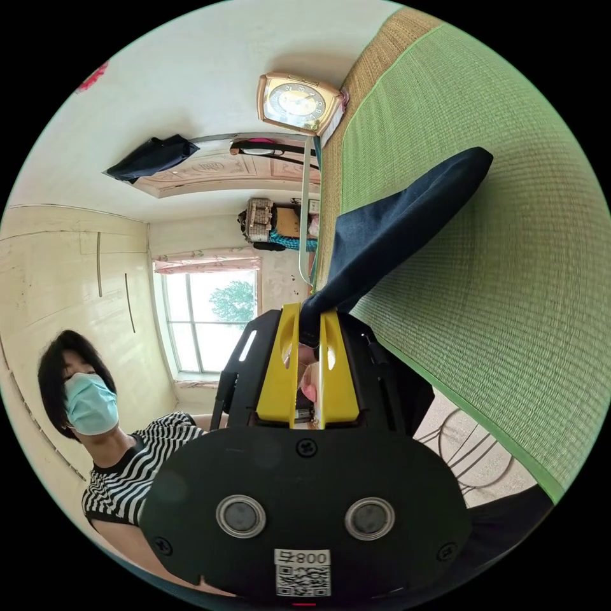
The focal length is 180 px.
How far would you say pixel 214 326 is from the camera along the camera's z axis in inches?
129.49

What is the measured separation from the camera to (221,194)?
1.73 meters

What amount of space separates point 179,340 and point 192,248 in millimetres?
2024

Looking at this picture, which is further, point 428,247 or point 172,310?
point 172,310

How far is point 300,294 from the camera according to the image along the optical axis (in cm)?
304.2

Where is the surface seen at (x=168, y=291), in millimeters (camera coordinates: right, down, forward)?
(-2780, -382, 2924)

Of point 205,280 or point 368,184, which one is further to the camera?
point 205,280

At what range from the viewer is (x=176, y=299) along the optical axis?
3001mm

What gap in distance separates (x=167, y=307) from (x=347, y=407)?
4.14 meters

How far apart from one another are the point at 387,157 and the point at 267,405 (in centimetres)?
47.7

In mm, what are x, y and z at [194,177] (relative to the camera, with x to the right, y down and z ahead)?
(-1156, -1333, 1293)

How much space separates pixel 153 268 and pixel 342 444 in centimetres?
395.0

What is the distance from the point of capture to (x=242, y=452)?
0.04 m

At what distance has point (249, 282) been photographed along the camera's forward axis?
306.4 centimetres

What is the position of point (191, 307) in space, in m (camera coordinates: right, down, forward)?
(-2.310, -0.054, 3.090)

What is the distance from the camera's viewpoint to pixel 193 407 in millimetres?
3322

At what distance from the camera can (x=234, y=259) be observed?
9.121 feet

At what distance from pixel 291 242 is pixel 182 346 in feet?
10.65

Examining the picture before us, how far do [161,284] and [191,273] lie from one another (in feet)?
2.84

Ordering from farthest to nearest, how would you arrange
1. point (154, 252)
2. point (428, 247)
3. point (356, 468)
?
point (154, 252), point (428, 247), point (356, 468)

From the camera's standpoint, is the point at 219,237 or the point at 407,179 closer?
the point at 407,179

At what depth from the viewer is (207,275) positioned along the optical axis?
9.587ft

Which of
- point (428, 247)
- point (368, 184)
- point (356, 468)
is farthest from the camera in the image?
point (368, 184)
